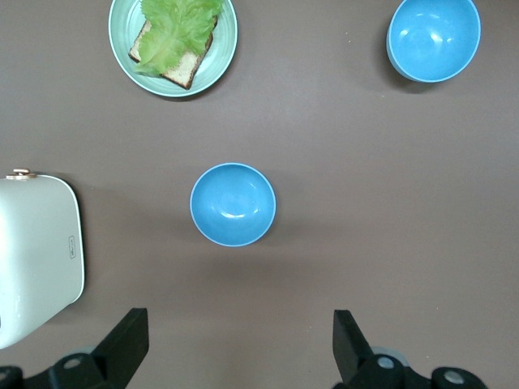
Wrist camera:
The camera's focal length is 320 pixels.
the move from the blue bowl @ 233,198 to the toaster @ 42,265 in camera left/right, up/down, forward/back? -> Left: 0.264 meters, then down: 0.095 meters, then back: 0.091 meters
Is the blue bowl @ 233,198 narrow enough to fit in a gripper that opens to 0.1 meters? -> No
